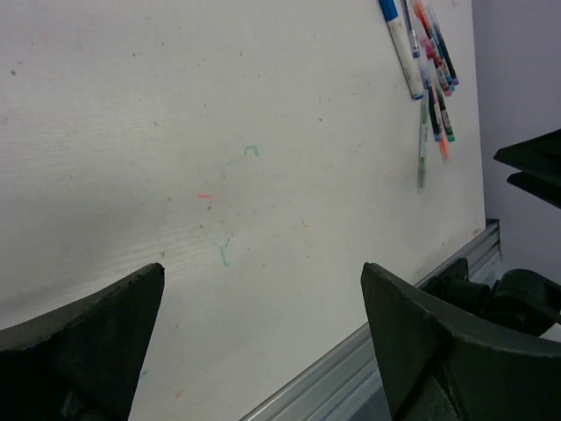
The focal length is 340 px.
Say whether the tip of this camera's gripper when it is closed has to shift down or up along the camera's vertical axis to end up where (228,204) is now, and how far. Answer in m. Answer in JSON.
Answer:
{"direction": "up", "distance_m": 0.031}

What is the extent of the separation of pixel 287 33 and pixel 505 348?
328 mm

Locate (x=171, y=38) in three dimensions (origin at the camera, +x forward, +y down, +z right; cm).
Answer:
(24.7, -12.8, -8.4)

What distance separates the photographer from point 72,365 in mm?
82

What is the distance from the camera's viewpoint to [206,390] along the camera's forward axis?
27.4 centimetres

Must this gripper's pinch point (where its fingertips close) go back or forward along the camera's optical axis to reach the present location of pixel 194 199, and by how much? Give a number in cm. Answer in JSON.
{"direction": "forward", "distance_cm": 11.5}

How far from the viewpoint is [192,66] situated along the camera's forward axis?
0.259 metres

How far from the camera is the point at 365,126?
0.411 m

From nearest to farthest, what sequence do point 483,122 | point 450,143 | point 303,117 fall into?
1. point 303,117
2. point 450,143
3. point 483,122

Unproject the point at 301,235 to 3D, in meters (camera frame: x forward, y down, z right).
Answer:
(0.342, 0.022, 0.015)

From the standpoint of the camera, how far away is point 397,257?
470 millimetres

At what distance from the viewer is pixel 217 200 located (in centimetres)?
27.8

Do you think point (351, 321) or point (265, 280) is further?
point (351, 321)

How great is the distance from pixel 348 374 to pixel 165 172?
1.007 feet

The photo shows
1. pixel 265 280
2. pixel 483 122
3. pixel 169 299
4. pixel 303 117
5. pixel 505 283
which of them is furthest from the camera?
pixel 483 122

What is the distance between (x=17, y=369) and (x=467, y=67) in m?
0.732

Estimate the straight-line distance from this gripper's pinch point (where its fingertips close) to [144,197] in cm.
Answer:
13.3

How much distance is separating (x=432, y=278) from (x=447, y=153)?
0.205m

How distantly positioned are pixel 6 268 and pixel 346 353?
331mm

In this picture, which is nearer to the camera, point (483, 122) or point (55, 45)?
point (55, 45)

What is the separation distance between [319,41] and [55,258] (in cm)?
30.7

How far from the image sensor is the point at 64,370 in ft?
0.260

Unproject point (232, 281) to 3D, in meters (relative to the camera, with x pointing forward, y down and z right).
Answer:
(0.289, 0.058, -0.045)

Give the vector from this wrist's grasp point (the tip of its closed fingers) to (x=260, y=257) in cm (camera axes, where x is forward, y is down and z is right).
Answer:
(16.0, 1.5, -1.5)

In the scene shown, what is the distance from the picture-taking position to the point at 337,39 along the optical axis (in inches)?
14.66

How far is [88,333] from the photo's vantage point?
0.295ft

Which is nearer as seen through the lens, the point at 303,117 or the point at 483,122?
the point at 303,117
